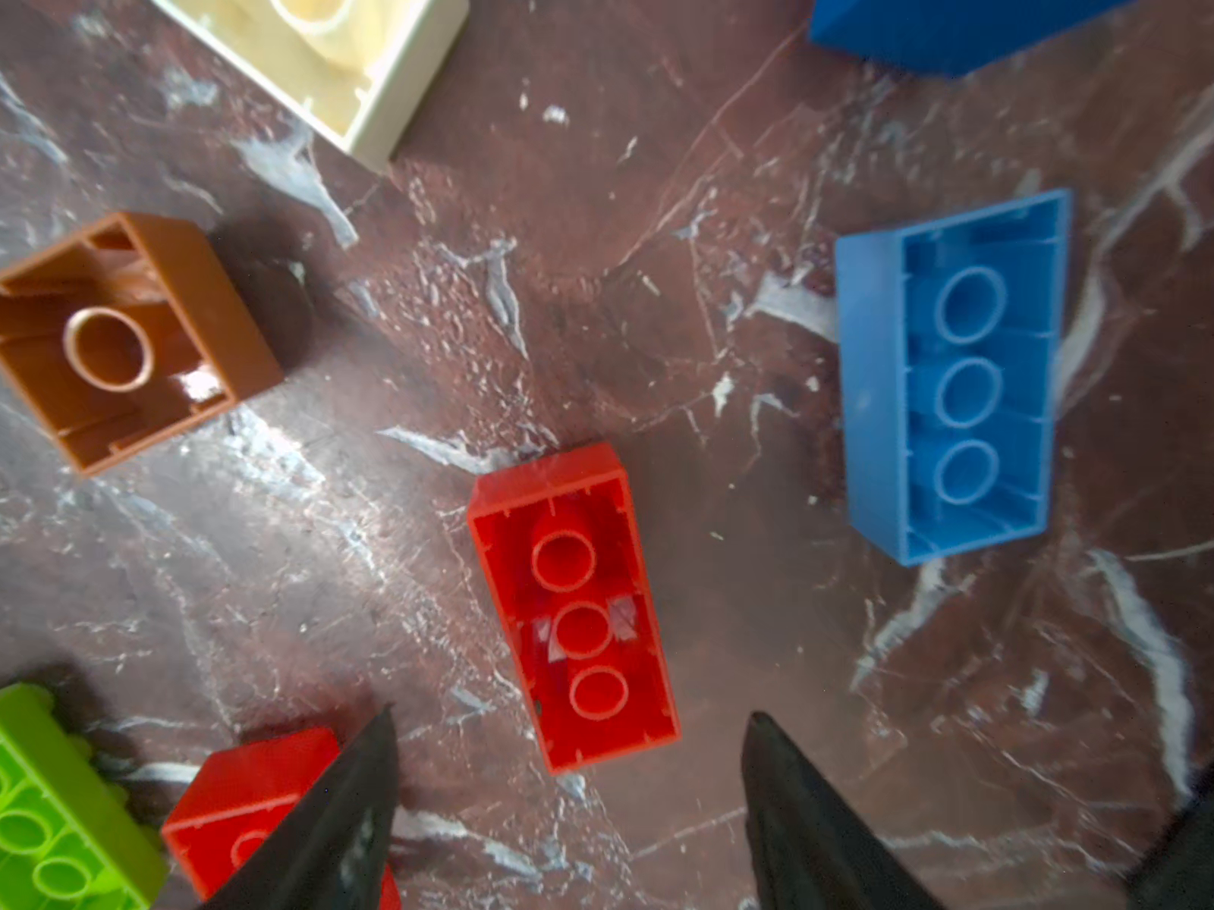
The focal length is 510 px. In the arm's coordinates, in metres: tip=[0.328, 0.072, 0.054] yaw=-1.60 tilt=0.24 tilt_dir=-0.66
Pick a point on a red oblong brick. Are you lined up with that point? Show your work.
Red oblong brick: pixel (573, 608)
Where the gripper would land: (557, 660)
Offset right in the image ~ 0.003 m
Offset up in the image ~ 0.014 m
Image right, in the arm's axes = (cos(yaw), sin(yaw)) = (cos(-1.60), sin(-1.60)) = (-0.029, -1.000)
Image up, in the arm's axes = (-sin(yaw), cos(yaw)) = (1.000, -0.029)
Move = offset right * image right + offset up * image up = 0.003 * (-0.029, -1.000) + 0.014 * (1.000, -0.029) = (0.014, -0.003) m
Goal = tip + move = (0.328, 0.072) + (0.014, -0.003) = (0.342, 0.069) m
Length of the move = sqrt(0.014**2 + (-0.003)**2) = 0.014 m
Lined up (within 0.02 m)? 0.014 < 0.02, so yes
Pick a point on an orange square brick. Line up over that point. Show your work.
Orange square brick: pixel (114, 339)
Where the gripper would land: (557, 660)
Offset right in the image ~ -0.079 m
Offset up in the image ~ 0.066 m
Image right, in the arm's axes = (cos(yaw), sin(yaw)) = (cos(-1.60), sin(-1.60)) = (-0.029, -1.000)
Image up, in the arm's axes = (-sin(yaw), cos(yaw)) = (1.000, -0.029)
Move = offset right * image right + offset up * image up = -0.079 * (-0.029, -1.000) + 0.066 * (1.000, -0.029) = (0.068, 0.077) m
Goal = tip + move = (0.328, 0.072) + (0.068, 0.077) = (0.396, 0.149) m
Length of the move = sqrt(0.068**2 + 0.077**2) = 0.103 m
Lined up before the move (within 0.02 m)? 0.103 >= 0.02, so no
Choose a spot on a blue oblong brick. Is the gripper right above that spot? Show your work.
Blue oblong brick: pixel (957, 377)
Where the gripper would land: (557, 660)
Offset right in the image ~ 0.081 m
Offset up in the image ~ 0.059 m
Image right, in the arm's axes = (cos(yaw), sin(yaw)) = (cos(-1.60), sin(-1.60)) = (-0.029, -1.000)
Image up, in the arm's axes = (-sin(yaw), cos(yaw)) = (1.000, -0.029)
Move = offset right * image right + offset up * image up = 0.081 * (-0.029, -1.000) + 0.059 * (1.000, -0.029) = (0.057, -0.083) m
Goal = tip + move = (0.328, 0.072) + (0.057, -0.083) = (0.385, -0.011) m
Length of the move = sqrt(0.057**2 + (-0.083)**2) = 0.101 m
Lined up (within 0.02 m)? 0.101 >= 0.02, so no
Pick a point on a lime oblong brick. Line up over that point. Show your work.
Lime oblong brick: pixel (8, 813)
Where the gripper would land: (557, 660)
Offset right in the image ~ -0.132 m
Offset up in the image ~ -0.041 m
Image right, in the arm's axes = (cos(yaw), sin(yaw)) = (cos(-1.60), sin(-1.60)) = (-0.029, -1.000)
Image up, in the arm's axes = (-sin(yaw), cos(yaw)) = (1.000, -0.029)
Move = offset right * image right + offset up * image up = -0.132 * (-0.029, -1.000) + (-0.041) * (1.000, -0.029) = (-0.037, 0.133) m
Goal = tip + move = (0.328, 0.072) + (-0.037, 0.133) = (0.291, 0.205) m
Length of the move = sqrt((-0.037)**2 + 0.133**2) = 0.138 m
Lined up before the move (within 0.02 m)? 0.138 >= 0.02, so no
